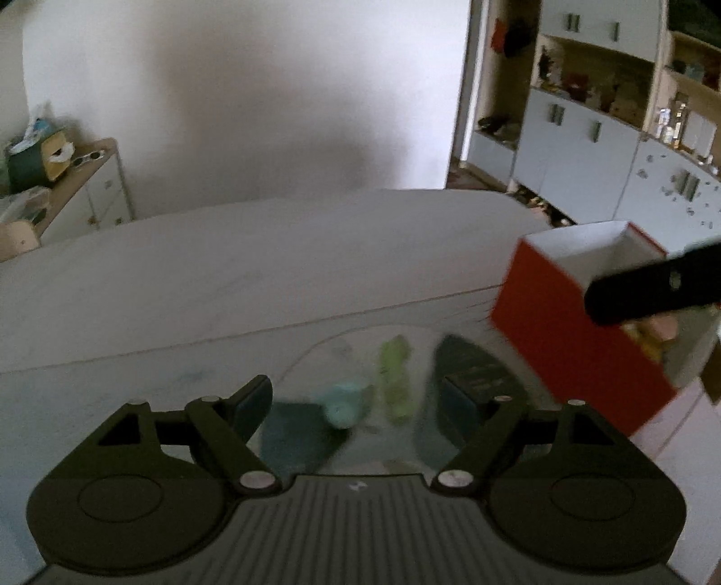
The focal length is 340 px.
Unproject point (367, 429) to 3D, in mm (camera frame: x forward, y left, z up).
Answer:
(238, -9, -94)

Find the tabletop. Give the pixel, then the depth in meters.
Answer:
[180, 293], 0.317 meters

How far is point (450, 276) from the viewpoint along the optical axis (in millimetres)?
400

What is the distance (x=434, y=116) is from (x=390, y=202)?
34.44 inches

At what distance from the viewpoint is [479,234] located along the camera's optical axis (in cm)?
49.3

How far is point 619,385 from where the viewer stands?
0.19 m

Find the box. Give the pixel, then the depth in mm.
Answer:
[563,333], 248 mm

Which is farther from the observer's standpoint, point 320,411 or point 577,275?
point 577,275

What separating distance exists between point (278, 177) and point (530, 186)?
6.755ft

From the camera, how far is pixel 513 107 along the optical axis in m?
2.35

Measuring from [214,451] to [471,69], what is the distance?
3.33 meters

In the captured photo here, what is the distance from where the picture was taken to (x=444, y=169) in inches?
52.30

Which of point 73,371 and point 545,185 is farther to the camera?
point 545,185

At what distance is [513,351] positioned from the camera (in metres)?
0.31

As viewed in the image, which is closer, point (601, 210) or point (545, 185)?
point (601, 210)

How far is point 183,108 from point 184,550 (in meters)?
1.21

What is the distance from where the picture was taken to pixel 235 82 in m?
0.87

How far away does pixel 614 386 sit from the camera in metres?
0.20

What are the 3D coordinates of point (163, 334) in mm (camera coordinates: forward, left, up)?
(277, 181, -28)

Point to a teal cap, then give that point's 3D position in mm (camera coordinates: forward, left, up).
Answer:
[344,405], at (238, 8, -74)

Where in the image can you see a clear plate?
(360, 360)
